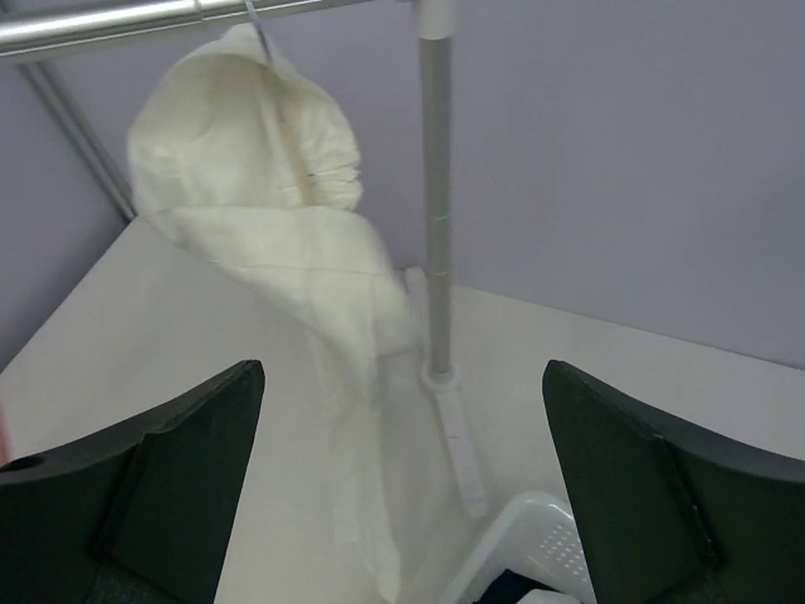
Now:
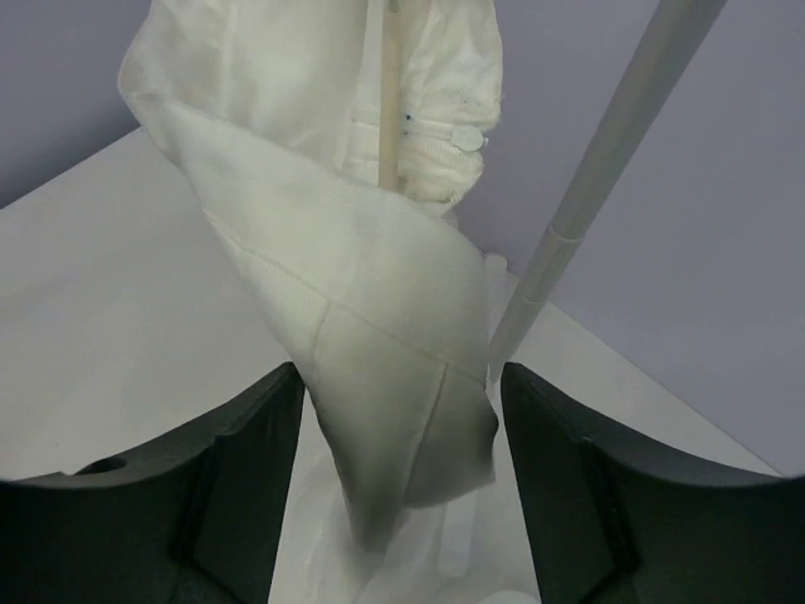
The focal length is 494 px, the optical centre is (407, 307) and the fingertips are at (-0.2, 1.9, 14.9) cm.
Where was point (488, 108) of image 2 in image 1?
[353, 155]
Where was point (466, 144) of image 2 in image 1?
[347, 177]
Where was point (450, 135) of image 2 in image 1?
[337, 175]
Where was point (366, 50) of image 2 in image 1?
[273, 147]
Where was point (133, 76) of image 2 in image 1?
[144, 205]
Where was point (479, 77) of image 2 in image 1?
[342, 140]
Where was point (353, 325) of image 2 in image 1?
[321, 274]
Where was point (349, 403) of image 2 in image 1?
[335, 314]
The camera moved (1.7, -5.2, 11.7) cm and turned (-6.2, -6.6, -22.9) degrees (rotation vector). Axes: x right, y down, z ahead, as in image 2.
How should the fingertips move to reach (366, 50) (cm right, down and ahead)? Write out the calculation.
Same point in image 1: (273, 147)
Lens distortion: small
With the camera's turn undone = (273, 147) rotated by (6.2, 6.6, 22.9) degrees = (411, 60)
Disparity in x = 411 - 366 = 45 px
Pixels from centre = 411 - 407 = 4 px
Depth = (focal length × move right - pixels from centre × move ahead) / disparity = (494 × 1.7 - 4 × 11.7) / 45 = (839.8 - 46.8) / 45 = 793 / 45 = 17.6 cm
Right of the camera = (x - centre x) × depth / focal length = (366 - 407) × 17.6 / 494 = -1.5 cm
Down from the camera = (y - centre y) × depth / focal length = (50 - 307) × 17.6 / 494 = -9.2 cm
Offset = (right, down, depth) - fingertips = (-1.5, -9.2, 17.6) - (-0.2, 1.9, 14.9) = (-1.3, -11.1, 2.7) cm
Between the fingers? no
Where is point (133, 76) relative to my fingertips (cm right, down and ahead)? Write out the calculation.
Same point in image 1: (144, 205)
Lens distortion: small
With the camera's turn undone = (144, 205) rotated by (6.2, 6.6, 22.9) degrees = (272, 72)
Disparity in x = 272 - 133 = 139 px
Pixels from centre = 272 - 407 = -135 px
Depth = (focal length × move right - pixels from centre × move ahead) / disparity = (494 × 1.7 - (-135) × 11.7) / 139 = (839.8 - (-1579.5)) / 139 = 2419.3 / 139 = 17.4 cm
Right of the camera ≈ -9.8 cm
Down from the camera ≈ -8.3 cm
Offset = (right, down, depth) - fingertips = (-9.8, -8.3, 17.4) - (-0.2, 1.9, 14.9) = (-9.6, -10.2, 2.5) cm
Between the fingers? no
